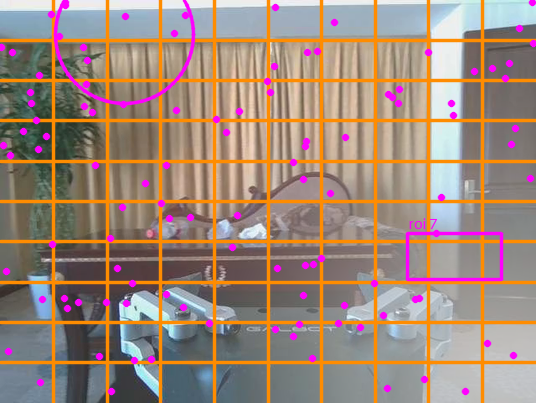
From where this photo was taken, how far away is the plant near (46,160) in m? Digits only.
2.50
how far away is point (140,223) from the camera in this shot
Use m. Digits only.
3.26
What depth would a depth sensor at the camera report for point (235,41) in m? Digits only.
3.14
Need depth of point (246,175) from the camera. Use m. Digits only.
3.21
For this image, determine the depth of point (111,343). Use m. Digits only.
1.81
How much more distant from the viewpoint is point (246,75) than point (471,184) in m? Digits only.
0.86
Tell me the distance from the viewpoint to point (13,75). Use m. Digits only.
2.36
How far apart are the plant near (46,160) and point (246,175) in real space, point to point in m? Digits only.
1.66
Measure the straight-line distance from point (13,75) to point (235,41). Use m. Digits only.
1.83
